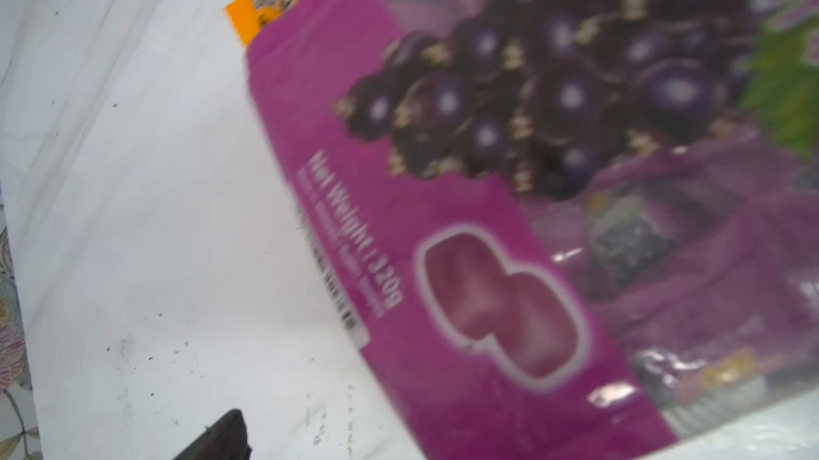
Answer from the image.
sideways and up-down fingertip shift to the grape packet at (559,166) - Right: 1.4 inches / up: 2.9 inches.
